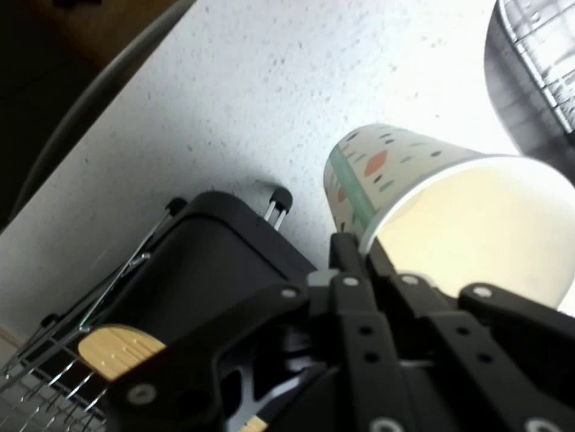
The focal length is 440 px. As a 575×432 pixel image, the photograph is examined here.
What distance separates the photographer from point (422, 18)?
27.9cm

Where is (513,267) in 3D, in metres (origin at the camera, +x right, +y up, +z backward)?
(0.096, -0.022, -0.191)

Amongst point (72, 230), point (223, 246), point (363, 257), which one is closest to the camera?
point (363, 257)

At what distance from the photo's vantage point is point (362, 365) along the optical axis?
0.285ft

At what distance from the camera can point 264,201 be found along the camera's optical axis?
39.7 cm

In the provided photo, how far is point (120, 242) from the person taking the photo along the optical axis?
48.6 centimetres

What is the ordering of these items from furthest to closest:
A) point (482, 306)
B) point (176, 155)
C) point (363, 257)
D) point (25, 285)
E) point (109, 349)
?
point (25, 285), point (176, 155), point (109, 349), point (363, 257), point (482, 306)

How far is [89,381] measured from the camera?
50.4 cm

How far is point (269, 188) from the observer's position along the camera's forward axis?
15.27 inches

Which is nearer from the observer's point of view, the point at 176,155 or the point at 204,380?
the point at 204,380

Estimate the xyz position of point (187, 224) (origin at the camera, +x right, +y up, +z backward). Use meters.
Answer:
(-0.070, -0.006, -0.306)

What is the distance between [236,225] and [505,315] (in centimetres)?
21.9

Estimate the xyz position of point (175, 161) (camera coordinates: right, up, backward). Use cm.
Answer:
(-10.2, 5.0, -39.6)

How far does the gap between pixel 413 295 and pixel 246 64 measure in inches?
9.88

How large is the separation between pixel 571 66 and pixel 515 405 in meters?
0.522

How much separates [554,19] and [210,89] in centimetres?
36.3

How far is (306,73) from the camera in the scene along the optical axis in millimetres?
318

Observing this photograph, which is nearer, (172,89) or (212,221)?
(212,221)

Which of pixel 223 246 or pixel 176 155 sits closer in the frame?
pixel 223 246

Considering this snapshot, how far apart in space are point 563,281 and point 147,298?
7.90 inches

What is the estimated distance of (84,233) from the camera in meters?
0.494

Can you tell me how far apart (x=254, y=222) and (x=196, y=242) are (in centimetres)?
5.2

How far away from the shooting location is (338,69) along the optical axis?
12.23 inches
